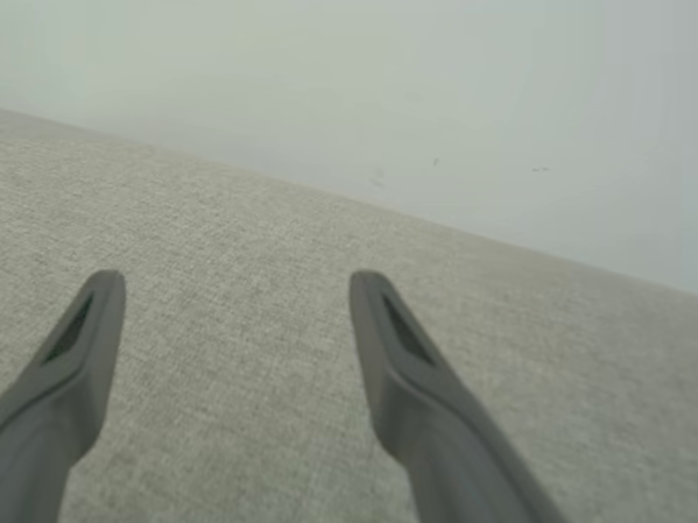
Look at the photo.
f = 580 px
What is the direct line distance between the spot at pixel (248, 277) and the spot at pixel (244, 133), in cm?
~32.7 centimeters

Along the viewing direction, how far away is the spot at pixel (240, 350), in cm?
~15.6 centimeters

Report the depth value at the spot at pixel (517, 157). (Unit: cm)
~44.8 centimeters

